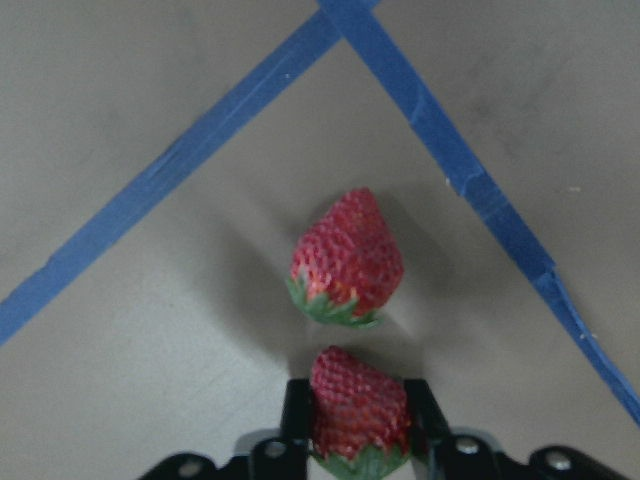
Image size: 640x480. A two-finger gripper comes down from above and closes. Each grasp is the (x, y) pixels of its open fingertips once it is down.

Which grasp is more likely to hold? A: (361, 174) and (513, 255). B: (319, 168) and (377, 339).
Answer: B

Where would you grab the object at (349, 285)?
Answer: [[268, 211], [423, 288]]

